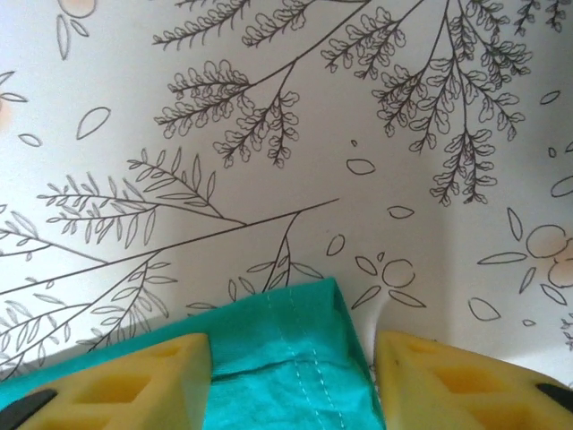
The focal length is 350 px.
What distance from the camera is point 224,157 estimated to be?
0.088m

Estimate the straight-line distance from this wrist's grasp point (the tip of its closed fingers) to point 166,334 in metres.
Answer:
0.036

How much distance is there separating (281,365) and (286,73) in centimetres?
7.4

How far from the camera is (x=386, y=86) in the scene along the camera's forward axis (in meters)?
0.083

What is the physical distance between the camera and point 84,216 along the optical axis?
0.094m

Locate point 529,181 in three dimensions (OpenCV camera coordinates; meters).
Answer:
(0.058, -0.008, 0.084)

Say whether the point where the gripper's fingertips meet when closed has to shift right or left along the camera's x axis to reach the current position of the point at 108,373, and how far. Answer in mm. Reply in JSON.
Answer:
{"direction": "left", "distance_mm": 38}

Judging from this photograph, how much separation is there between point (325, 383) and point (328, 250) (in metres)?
0.035

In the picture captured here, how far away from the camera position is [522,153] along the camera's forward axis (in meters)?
0.083

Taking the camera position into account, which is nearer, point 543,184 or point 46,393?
point 46,393

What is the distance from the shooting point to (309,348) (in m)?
0.090

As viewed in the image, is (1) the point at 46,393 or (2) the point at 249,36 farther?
(2) the point at 249,36

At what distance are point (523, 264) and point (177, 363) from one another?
86 mm

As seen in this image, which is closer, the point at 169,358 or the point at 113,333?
the point at 169,358

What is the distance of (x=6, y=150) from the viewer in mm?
92

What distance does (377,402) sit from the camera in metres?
0.092

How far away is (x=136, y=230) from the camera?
3.68 inches

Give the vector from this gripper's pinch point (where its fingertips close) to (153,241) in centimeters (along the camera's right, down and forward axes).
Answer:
(-3.8, -2.8, 0.0)

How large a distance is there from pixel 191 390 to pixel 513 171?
9.1 cm

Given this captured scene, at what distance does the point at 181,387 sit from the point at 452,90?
0.291ft

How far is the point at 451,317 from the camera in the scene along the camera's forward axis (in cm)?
9.1

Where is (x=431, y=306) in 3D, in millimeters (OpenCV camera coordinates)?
(37, 24, 91)

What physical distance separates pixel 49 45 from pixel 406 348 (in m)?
0.114

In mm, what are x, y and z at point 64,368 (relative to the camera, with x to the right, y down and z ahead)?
(-66, 45, 101)
